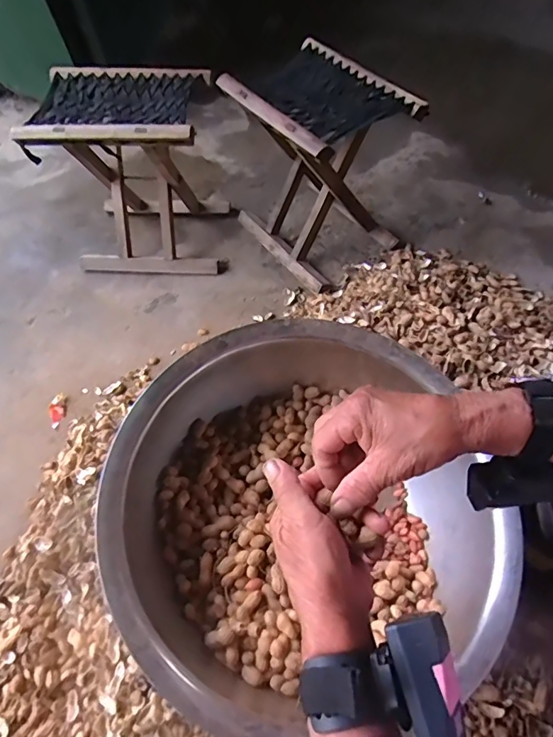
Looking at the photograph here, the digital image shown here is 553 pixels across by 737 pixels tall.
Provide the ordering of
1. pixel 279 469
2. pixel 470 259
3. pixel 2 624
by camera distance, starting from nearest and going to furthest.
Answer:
1. pixel 279 469
2. pixel 2 624
3. pixel 470 259

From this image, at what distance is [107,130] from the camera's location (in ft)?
2.485

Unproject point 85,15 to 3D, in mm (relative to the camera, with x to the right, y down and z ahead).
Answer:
(-479, -886, 1161)

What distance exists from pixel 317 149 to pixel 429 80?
747 millimetres

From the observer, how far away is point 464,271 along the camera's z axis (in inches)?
36.36

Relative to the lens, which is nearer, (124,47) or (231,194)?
(231,194)

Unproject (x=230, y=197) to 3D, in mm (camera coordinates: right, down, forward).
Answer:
(-116, -427, 1156)

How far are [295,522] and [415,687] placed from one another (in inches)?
4.35

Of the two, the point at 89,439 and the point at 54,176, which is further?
the point at 54,176

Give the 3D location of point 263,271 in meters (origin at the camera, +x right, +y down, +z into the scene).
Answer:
(-0.029, -0.214, 1.027)

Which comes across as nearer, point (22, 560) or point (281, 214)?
point (22, 560)

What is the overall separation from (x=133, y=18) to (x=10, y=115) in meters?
0.453

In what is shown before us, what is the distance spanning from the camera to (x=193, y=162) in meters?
1.241

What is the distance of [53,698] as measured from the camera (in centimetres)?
62.4

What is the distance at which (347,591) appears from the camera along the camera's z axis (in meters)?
0.294

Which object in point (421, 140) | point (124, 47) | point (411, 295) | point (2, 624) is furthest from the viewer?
point (124, 47)

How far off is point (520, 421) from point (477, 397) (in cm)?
3.0

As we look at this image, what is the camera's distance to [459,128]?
1.367m

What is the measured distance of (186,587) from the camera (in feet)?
1.802

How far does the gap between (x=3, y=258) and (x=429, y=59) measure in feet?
3.726

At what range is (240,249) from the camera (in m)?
1.057

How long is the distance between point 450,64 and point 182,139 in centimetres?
77.2

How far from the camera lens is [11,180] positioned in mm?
1215
